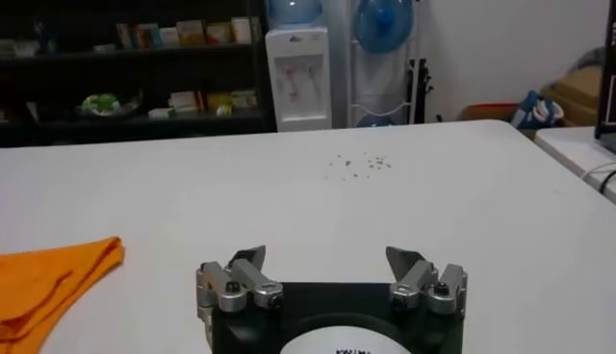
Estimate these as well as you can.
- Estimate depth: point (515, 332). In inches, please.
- 10.8 in
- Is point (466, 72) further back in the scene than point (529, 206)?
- yes
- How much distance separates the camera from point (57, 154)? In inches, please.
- 27.0 in
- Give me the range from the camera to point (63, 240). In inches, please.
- 17.0 in
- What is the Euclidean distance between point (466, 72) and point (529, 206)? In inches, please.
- 66.1 in
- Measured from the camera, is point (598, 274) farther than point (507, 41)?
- no
